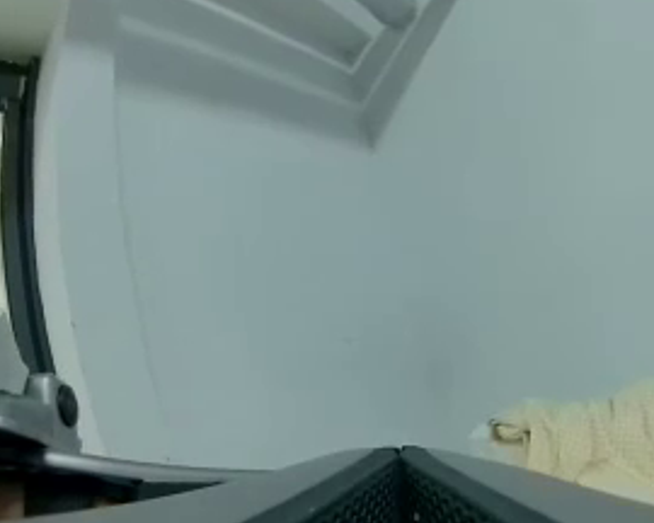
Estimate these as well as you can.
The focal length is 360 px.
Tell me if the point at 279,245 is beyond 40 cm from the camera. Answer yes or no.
Yes
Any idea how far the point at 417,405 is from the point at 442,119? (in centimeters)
They're about 96.2 cm apart.
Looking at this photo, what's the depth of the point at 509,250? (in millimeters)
Looks like 1029 mm.
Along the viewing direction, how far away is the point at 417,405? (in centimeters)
It's roughly 110.2 cm from the lens.
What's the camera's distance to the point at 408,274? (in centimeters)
127.8 cm or so.
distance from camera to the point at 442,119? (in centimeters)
The point at 442,119 sits about 115.8 cm away.
